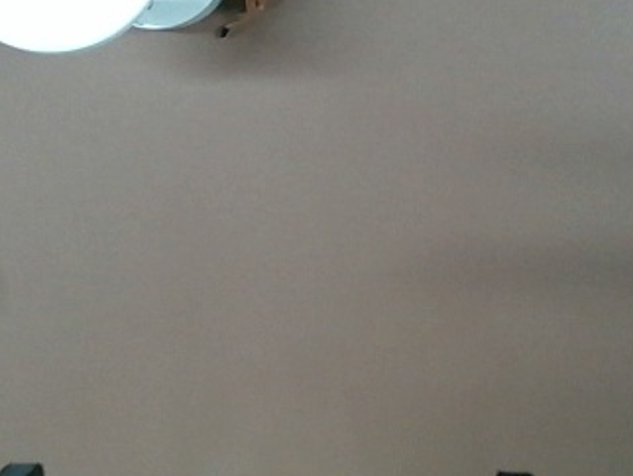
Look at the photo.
Is the point at [348, 178] at less than 1 m from the camera? (Y/N)
Y
Is the separation between the point at [498, 252] and the camera under 1 m? (Y/N)
Y
how far is the point at [498, 174] from the point at [602, 313] in real life
Use m.
The distance is about 0.150 m.
how far away is the point at [561, 176] from the camera in this shot
Use m.
The depth is 0.610 m.
Depth reading at the point at [498, 174] (m)?
About 0.613 m from the camera.
distance the point at [348, 178] and the point at [498, 252]
Use m.
Around 0.138 m.
Tell me the distance between the point at [421, 390] and the point at [561, 176]. Use m.
Around 0.218 m, point to point.
